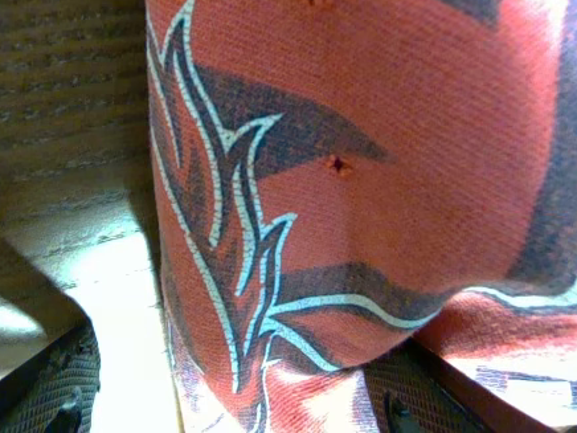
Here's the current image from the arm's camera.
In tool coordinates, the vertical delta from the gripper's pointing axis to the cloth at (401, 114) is 56 mm up.
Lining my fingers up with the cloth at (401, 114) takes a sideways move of 24 mm right.
